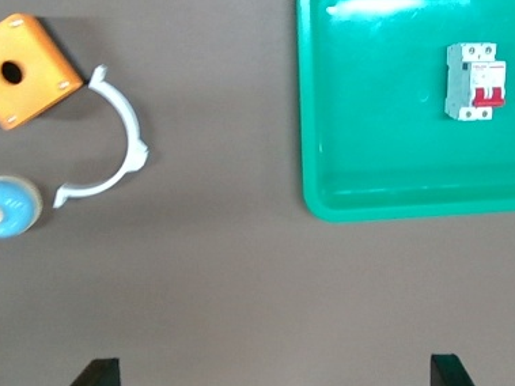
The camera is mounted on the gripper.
Q: If the end effector should aim straight at the circuit breaker at pixel (x=477, y=76), what in-plane move is needed?
(A) left: 177mm, down: 114mm (B) right: 177mm, down: 114mm (C) left: 177mm, up: 114mm (D) right: 177mm, up: 114mm
A: D
Q: How far to the side of the end effector does the green tray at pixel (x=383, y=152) lie?
(A) left: 97mm (B) right: 97mm
A: B
Q: find the forward offset of the green tray from the fingertips along the approach axis
(A) 428mm (B) 825mm
A: A
